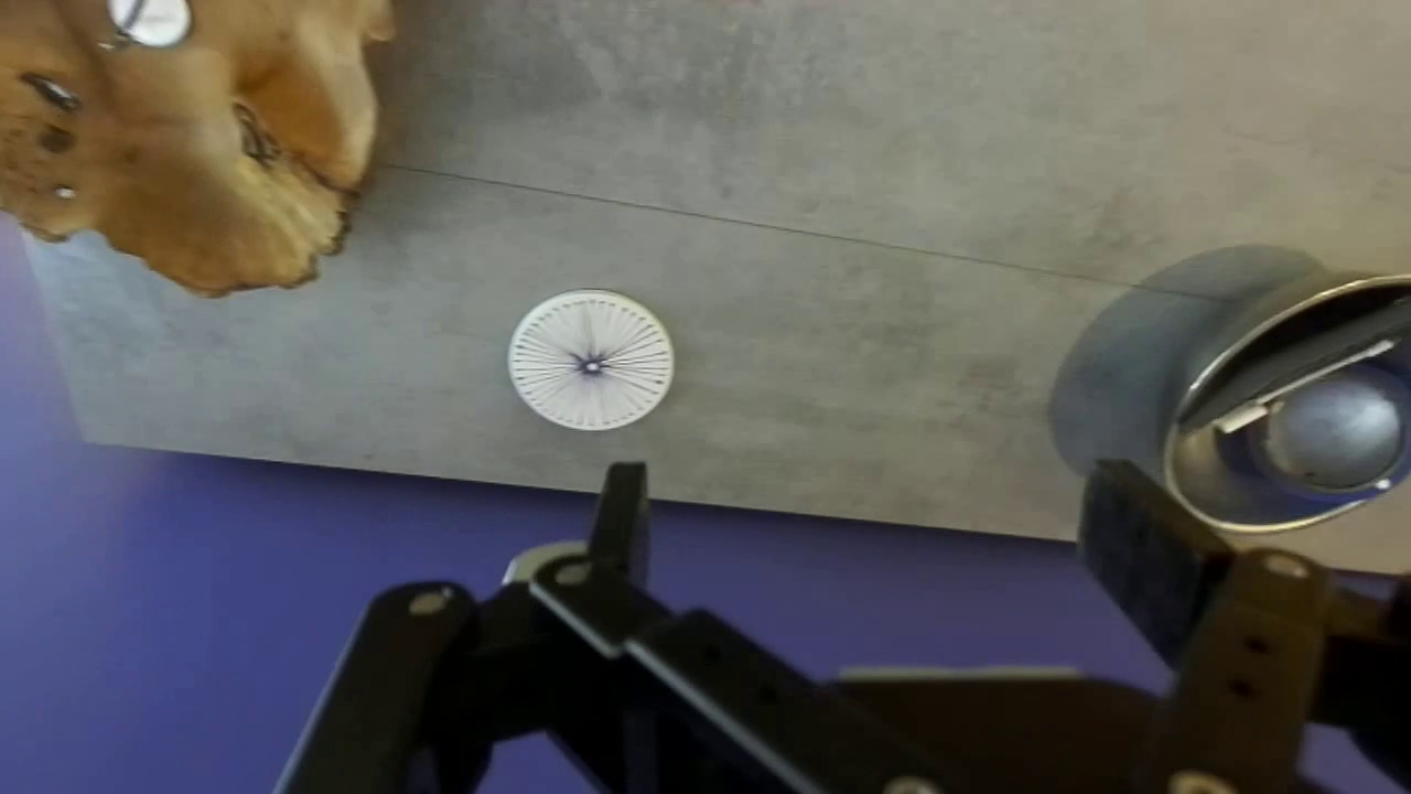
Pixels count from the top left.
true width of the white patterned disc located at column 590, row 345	0.11 m
